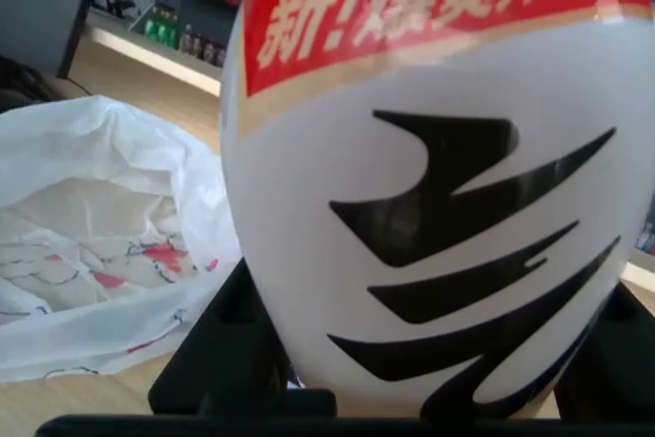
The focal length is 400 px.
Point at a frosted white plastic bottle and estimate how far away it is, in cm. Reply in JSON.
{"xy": [445, 123], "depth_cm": 5.0}
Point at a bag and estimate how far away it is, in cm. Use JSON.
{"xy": [119, 254], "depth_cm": 39.8}
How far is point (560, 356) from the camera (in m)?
0.072
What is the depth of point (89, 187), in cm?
45.2
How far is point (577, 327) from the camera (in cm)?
7.0
